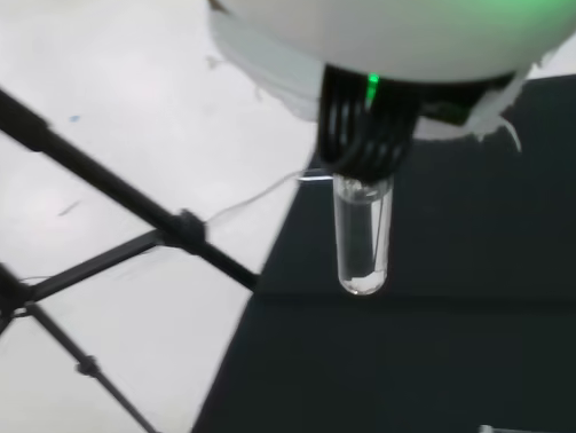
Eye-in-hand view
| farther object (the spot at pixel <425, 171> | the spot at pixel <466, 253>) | spot at pixel <425, 171> |
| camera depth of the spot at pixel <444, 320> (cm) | 60 |
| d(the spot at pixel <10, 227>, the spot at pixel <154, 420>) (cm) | 109 |
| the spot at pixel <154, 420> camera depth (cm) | 168 |
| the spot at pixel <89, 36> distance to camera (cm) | 346 |
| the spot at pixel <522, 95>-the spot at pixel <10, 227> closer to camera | spot at pixel <522, 95> |
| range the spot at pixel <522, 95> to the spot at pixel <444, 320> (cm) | 33 |
